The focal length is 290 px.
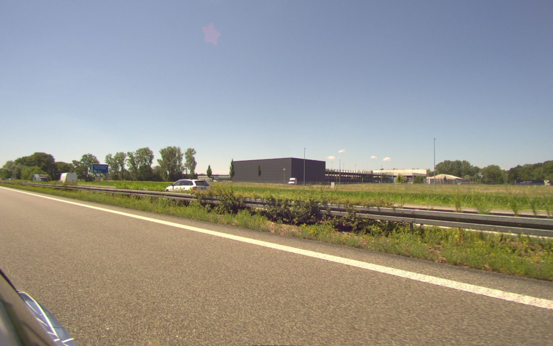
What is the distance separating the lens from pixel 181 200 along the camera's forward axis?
13.3 m

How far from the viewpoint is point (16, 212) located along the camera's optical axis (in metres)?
12.7

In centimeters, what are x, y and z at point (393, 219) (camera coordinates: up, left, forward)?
(-110, -289, 686)

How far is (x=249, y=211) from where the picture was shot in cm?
1135

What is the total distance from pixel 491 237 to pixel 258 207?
6.43 m

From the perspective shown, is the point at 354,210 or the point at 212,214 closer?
the point at 354,210

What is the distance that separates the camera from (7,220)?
10.1 m

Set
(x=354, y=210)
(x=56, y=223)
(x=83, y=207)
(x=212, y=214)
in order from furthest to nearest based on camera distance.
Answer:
1. (x=83, y=207)
2. (x=212, y=214)
3. (x=56, y=223)
4. (x=354, y=210)

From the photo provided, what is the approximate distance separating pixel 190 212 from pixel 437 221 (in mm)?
8500

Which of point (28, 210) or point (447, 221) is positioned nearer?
point (447, 221)

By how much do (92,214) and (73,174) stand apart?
2120 inches

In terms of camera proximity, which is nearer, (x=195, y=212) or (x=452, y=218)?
(x=452, y=218)

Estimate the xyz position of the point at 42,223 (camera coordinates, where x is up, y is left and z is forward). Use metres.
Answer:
(-1.65, 7.60, 9.52)

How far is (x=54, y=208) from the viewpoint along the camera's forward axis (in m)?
14.3

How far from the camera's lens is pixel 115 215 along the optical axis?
37.5 ft

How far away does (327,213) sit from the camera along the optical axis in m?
8.17

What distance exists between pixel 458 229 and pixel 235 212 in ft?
23.3

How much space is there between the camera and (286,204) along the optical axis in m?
9.06

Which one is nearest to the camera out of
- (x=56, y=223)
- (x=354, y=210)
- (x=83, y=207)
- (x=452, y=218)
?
(x=452, y=218)

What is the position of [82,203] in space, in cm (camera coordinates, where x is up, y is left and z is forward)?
(-182, 1119, 1691)

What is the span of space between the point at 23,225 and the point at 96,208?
5.63 metres

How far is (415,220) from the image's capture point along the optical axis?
656 centimetres

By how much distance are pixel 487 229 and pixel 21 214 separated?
15.8m
